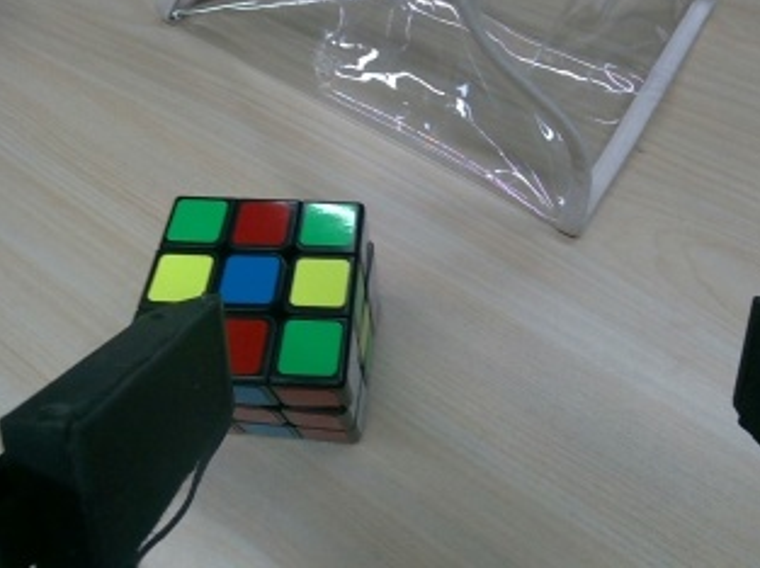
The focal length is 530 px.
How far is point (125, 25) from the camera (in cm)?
27.7
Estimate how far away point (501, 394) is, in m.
0.184
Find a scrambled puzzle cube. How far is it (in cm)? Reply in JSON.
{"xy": [275, 253], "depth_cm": 14.4}
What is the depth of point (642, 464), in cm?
17.4
